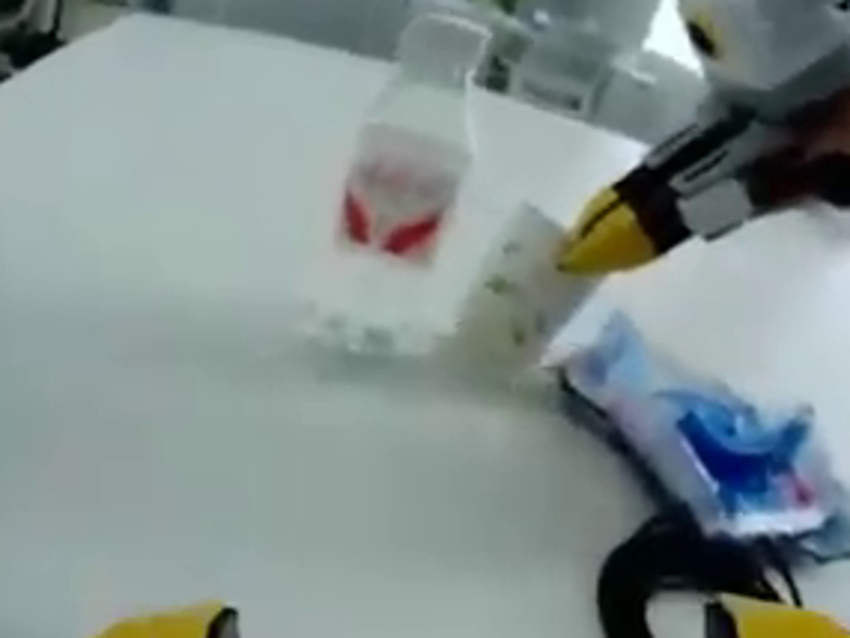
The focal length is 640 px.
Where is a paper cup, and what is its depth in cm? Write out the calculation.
Location: (523, 302)
Endpoints: (484, 361), (566, 233)
Apparent size = √((566 - 484)² + (361 - 233)²) = 152 px
Real size ≈ 8.3 cm
Depth = focal length × real size / apparent size = 640 × 8.3 / 152 = 34.9 cm
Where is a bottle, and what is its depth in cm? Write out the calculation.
Location: (410, 162)
Endpoints: (346, 170), (456, 196)
Apparent size = √((456 - 346)² + (196 - 170)²) = 113 px
Real size ≈ 5.3 cm
Depth = focal length × real size / apparent size = 640 × 5.3 / 113 = 30.0 cm
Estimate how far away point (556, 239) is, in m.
0.320
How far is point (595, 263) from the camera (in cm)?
30.5
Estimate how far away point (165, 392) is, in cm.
26.7
